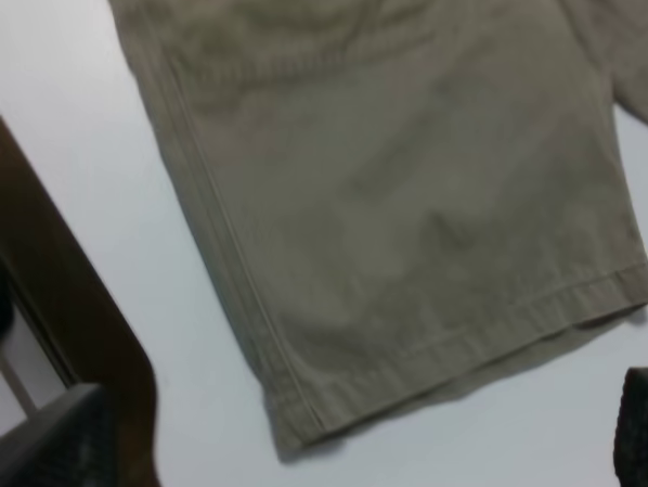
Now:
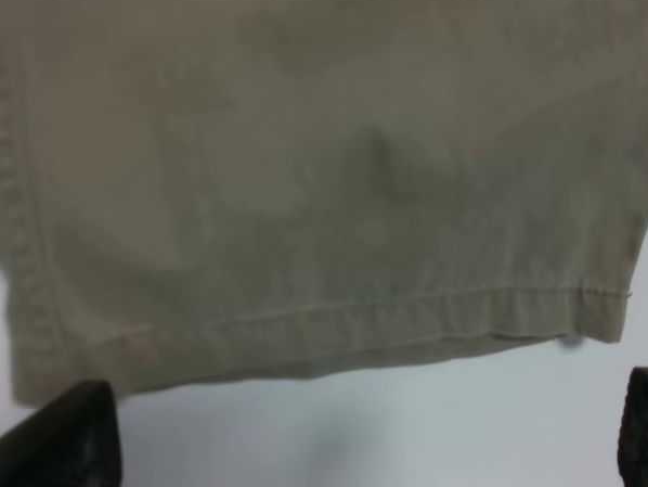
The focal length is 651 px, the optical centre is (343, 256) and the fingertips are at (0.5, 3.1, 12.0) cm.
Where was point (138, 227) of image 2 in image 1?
[321, 303]
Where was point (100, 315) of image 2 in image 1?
[317, 367]
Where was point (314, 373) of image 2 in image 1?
[463, 391]
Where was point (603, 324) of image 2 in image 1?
[644, 288]
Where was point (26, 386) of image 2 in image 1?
[287, 432]
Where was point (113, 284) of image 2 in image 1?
[319, 344]
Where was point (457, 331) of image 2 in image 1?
[547, 329]
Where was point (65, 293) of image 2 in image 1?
[295, 357]
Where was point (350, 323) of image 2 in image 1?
[470, 342]
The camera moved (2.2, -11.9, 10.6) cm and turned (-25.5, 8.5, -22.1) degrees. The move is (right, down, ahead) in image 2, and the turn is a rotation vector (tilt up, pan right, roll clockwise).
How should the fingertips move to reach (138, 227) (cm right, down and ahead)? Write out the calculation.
Match in image 1: (321, 303)
Lens distortion: small
Without the rotation = (321, 303) rotated by (25.5, -8.5, 22.1) degrees = (261, -27)
Parallax in y = -27 - 227 = -254 px
Pixels from centre = -27 - 256 = -283 px
Depth = (focal length * move down - pixels from centre * move ahead) / parallax = (651 * (-11.9) - (-283) * 10.6) / (-254) = (-7746.9 - (-2999.8)) / (-254) = -4747.1 / (-254) = 18.7 cm
Right of the camera = (x - centre x) * depth / focal length = (138 - 343) * 18.7 / 651 = -5.9 cm
Down from the camera = (y - centre y) * depth / focal length = (227 - 256) * 18.7 / 651 = -0.8 cm
From the fingertips = (right, down, depth) - fingertips = (-5.9, -0.8, 18.7) - (0.5, 3.1, 12.0) = (-6.4, -3.9, 6.7) cm
Would closing now pinch that exact spot? no
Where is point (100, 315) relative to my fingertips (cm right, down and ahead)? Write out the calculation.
Match in image 1: (317, 367)
Lens distortion: small
Without the rotation = (317, 367) rotated by (25.5, -8.5, 22.1) degrees = (233, 39)
Parallax in y = 39 - 315 = -276 px
Pixels from centre = 39 - 256 = -217 px
Depth = (focal length * move down - pixels from centre * move ahead) / parallax = (651 * (-11.9) - (-217) * 10.6) / (-276) = (-7746.9 - (-2300.2)) / (-276) = -5446.7 / (-276) = 19.7 cm
Right of the camera = (x - centre x) * depth / focal length = (100 - 343) * 19.7 / 651 = -7.4 cm
Down from the camera = (y - centre y) * depth / focal length = (315 - 256) * 19.7 / 651 = 1.8 cm
From the fingertips = (right, down, depth) - fingertips = (-7.4, 1.8, 19.7) - (0.5, 3.1, 12.0) = (-7.9, -1.3, 7.7) cm
Would closing now pinch that exact spot? no
